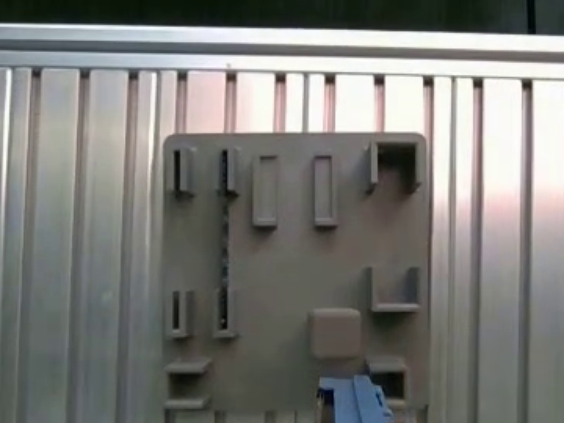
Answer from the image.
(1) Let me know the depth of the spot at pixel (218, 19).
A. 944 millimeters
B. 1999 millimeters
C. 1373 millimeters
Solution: C.
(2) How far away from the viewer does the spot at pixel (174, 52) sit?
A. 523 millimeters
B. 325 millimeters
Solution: A.
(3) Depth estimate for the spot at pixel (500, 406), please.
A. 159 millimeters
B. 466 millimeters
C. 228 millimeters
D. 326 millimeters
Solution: B.
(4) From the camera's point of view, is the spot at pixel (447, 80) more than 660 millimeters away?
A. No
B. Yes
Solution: A.
